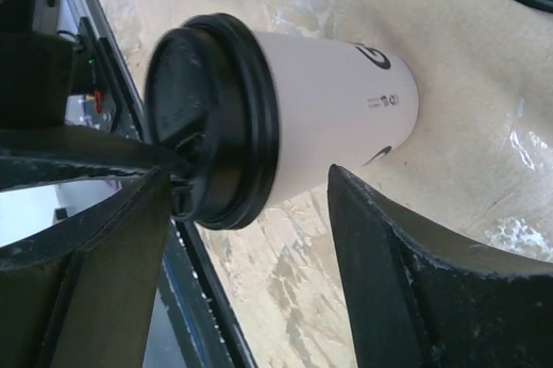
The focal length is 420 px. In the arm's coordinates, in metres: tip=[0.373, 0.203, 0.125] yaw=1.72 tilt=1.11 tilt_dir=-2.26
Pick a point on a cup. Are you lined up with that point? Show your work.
Cup: at (263, 110)
Going straight down, the gripper lands at: (248, 174)
Offset right in the picture ≈ 0.006 m
Offset up in the picture ≈ 0.024 m
Picture right, in the arm's axes = (cos(yaw), sin(yaw)) = (cos(1.72), sin(1.72)) = (-0.149, 0.989)
Picture up, in the arm's axes = (-sin(yaw), cos(yaw)) = (-0.989, -0.149)
Move = offset right × picture right + offset up × picture up = 0.006 × (-0.149, 0.989) + 0.024 × (-0.989, -0.149) = (-0.025, 0.002) m
Goal = tip + move = (0.373, 0.203) + (-0.025, 0.002) = (0.348, 0.205) m
Length of the move = √((-0.025)² + 0.002²) = 0.025 m
Lined up (within 0.02 m)? 0.025 ≥ 0.02, so no
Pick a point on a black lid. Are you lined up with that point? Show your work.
Black lid: at (208, 88)
Going straight down, the gripper lands at: (248, 174)
Offset right in the picture ≈ -0.011 m
Offset up in the picture ≈ 0.031 m
Picture right, in the arm's axes = (cos(yaw), sin(yaw)) = (cos(1.72), sin(1.72)) = (-0.149, 0.989)
Picture up, in the arm's axes = (-sin(yaw), cos(yaw)) = (-0.989, -0.149)
Move = offset right × picture right + offset up × picture up = -0.011 × (-0.149, 0.989) + 0.031 × (-0.989, -0.149) = (-0.029, -0.015) m
Goal = tip + move = (0.373, 0.203) + (-0.029, -0.015) = (0.344, 0.188) m
Length of the move = √((-0.029)² + (-0.015)²) = 0.033 m
Lined up (within 0.02 m)? 0.033 ≥ 0.02, so no
